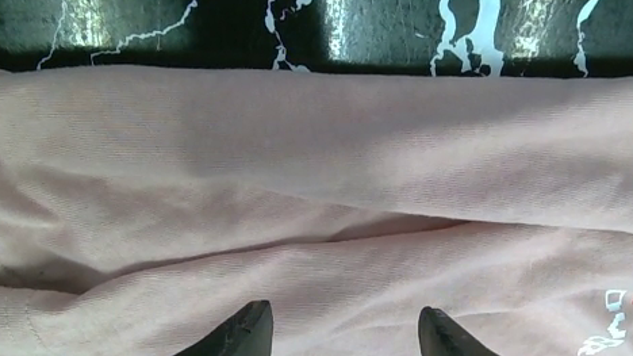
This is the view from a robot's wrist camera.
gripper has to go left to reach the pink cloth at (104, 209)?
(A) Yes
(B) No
A

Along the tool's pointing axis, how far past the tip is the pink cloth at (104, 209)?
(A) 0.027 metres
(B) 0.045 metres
A

